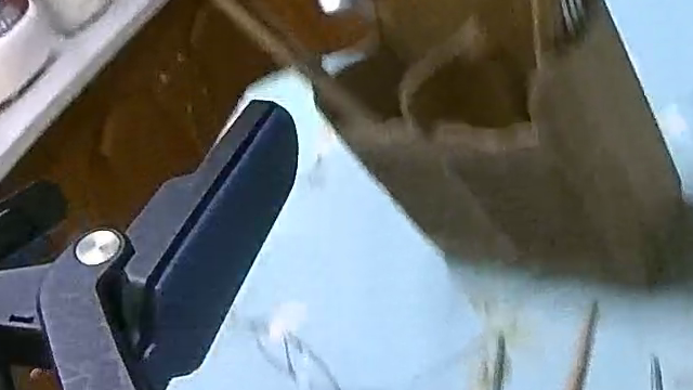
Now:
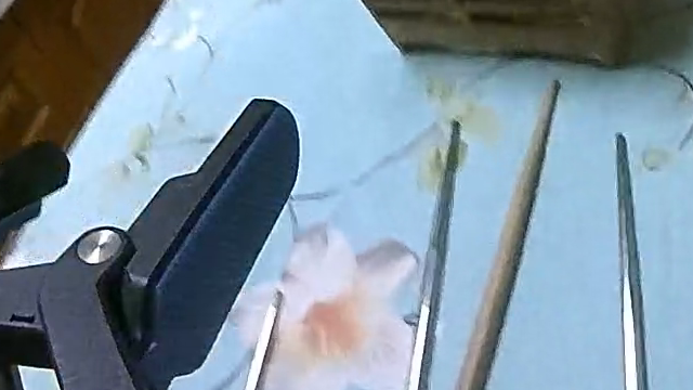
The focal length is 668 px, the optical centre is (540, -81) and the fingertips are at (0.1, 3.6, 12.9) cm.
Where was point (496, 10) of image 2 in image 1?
[536, 237]
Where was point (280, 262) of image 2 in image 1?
out of view
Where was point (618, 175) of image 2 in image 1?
out of view
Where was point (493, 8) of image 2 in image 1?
[533, 235]
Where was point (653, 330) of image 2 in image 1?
out of view
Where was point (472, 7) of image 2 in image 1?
[513, 232]
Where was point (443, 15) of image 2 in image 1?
[484, 235]
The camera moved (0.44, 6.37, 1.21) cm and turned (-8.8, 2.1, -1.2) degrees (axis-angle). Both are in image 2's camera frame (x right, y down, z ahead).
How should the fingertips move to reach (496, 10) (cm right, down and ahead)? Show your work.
Match in image 1: (536, 237)
Lens distortion: too large to triangulate
Depth ≈ 28.8 cm
Right of the camera = (x − centre x) × depth / focal length = (496 − 540) × 28.8 / 668 = -1.9 cm
Down from the camera = (y − centre y) × depth / focal length = (10 − (-81)) × 28.8 / 668 = 3.9 cm
Offset = (right, down, depth) − fingertips = (-1.9, 3.9, 28.8) − (0.1, 3.6, 12.9) = (-2.0, 0.3, 15.9) cm
Would closing now pinch that exact spot? no
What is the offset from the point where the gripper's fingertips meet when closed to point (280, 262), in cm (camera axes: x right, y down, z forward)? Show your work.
Match in image 1: out of view, so can't triangulate
Depth ≈ 25.0 cm
Right of the camera ≈ -11.4 cm
Down from the camera ≈ 15.2 cm
Offset = (right, down, depth) − fingertips = (-11.4, 15.2, 25.0) − (0.1, 3.6, 12.9) = (-11.5, 11.6, 12.1) cm
Would closing now pinch that exact spot? no
